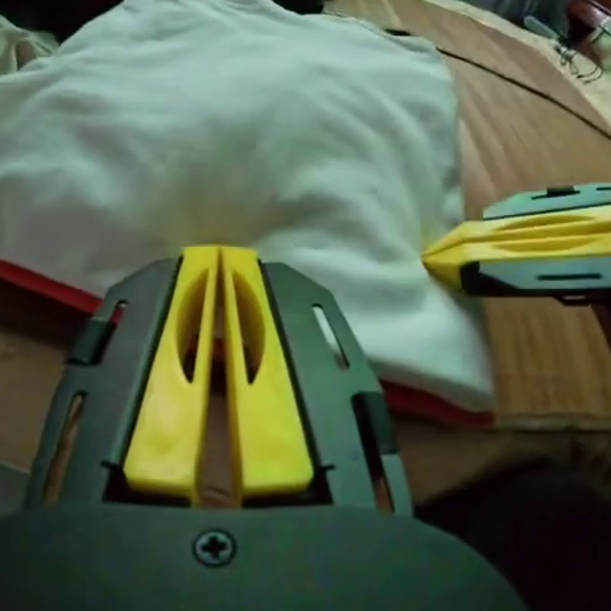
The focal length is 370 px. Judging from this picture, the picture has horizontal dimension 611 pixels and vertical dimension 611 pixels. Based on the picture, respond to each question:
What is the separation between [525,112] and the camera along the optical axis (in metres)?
0.69

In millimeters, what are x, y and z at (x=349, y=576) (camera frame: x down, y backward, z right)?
(41, -50, 9)

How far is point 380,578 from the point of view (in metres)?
0.05

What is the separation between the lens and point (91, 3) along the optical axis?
1.180 ft

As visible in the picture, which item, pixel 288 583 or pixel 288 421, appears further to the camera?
pixel 288 421

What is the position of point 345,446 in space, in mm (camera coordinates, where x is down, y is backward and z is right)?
(28, -74, 9)

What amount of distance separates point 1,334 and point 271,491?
0.23 meters

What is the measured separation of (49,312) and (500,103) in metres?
0.84

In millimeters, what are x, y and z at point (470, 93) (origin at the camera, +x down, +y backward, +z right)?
(-393, -634, 344)

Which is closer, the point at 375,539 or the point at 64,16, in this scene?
the point at 375,539

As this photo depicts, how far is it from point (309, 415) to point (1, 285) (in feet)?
0.79

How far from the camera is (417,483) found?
0.28 m

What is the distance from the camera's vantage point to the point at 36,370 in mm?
195

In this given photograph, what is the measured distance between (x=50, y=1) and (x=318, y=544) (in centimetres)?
63.1

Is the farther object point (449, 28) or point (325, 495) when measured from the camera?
point (449, 28)

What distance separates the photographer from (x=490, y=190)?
441mm

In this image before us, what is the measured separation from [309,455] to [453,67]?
0.88m

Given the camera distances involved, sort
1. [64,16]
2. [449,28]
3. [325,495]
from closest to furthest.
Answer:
[325,495] → [64,16] → [449,28]

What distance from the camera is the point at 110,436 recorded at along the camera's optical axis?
64 millimetres

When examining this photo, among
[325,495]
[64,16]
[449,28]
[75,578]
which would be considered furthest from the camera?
[449,28]

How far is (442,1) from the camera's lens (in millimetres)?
1230

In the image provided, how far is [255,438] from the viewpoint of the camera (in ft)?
0.24

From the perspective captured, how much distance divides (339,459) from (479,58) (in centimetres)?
109.5
